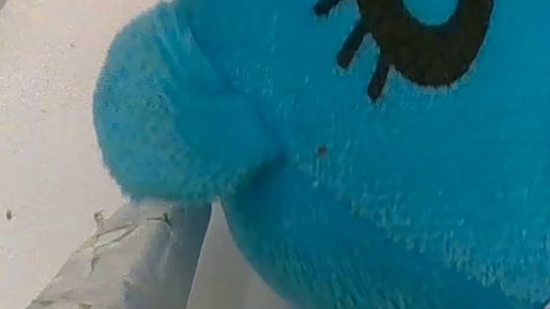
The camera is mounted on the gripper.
The z-distance from the camera to the surface at column 431, row 8 is 0.098 m.
From where the picture was taken, the surface at column 43, row 10 is about 0.269 m away.
Relative to the camera, the surface at column 546, row 89 sits at a depth of 0.095 m.
Of the surface at column 37, row 33 and the surface at column 445, row 15, the lower depth value goes to the surface at column 445, row 15.
Seen from the camera, the surface at column 51, row 87 lies at a depth of 0.243 m.
The straight-line distance between the surface at column 431, row 8 and the surface at column 37, row 33 is 0.193 m.
Measured in 3D, the distance from the surface at column 445, row 15 to the surface at column 43, row 10 is 0.203 m.
Taking depth into account, the surface at column 546, row 89 and the surface at column 51, row 87 are 0.183 m apart.
